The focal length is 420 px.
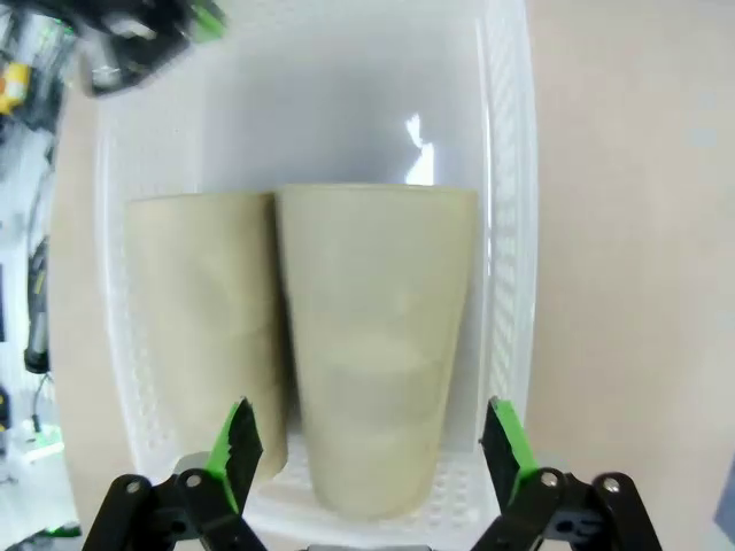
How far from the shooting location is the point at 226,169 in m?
0.263

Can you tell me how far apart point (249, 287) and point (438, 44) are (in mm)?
181

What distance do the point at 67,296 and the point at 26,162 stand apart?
0.452 m

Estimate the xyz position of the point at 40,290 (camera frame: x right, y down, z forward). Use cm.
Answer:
(-46.8, 0.0, 46.5)

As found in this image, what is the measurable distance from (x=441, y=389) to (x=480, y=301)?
6.8 centimetres

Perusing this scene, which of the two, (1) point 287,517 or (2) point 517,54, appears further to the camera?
(1) point 287,517

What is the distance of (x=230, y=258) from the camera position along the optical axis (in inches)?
6.77

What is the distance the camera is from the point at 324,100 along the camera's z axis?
24.3 centimetres

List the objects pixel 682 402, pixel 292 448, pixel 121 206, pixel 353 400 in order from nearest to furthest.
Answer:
pixel 353 400 < pixel 682 402 < pixel 292 448 < pixel 121 206

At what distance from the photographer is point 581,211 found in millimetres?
210

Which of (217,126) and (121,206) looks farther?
(121,206)

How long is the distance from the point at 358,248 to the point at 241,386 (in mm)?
97

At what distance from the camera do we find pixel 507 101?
215 mm

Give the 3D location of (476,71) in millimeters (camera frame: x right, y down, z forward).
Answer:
(63, -129, 218)

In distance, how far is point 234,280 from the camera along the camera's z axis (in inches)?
6.93

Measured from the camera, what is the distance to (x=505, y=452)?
0.360 ft

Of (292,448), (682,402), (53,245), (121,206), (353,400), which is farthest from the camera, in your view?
(53,245)

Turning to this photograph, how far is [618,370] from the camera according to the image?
21.1cm

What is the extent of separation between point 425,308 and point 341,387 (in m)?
0.048

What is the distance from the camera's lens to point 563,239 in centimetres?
21.5

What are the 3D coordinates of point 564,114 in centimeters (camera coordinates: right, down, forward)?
(11.2, -10.1, 20.8)

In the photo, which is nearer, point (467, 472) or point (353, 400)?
point (353, 400)

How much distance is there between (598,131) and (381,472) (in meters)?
0.218
